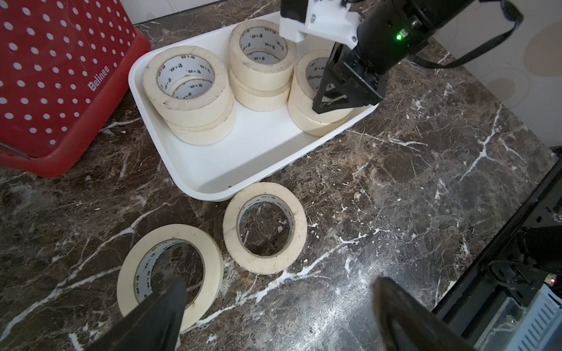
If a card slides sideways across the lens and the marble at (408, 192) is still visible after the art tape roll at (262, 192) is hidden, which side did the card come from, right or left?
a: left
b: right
a
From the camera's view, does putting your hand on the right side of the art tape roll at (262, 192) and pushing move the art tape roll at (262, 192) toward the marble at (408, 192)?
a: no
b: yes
a
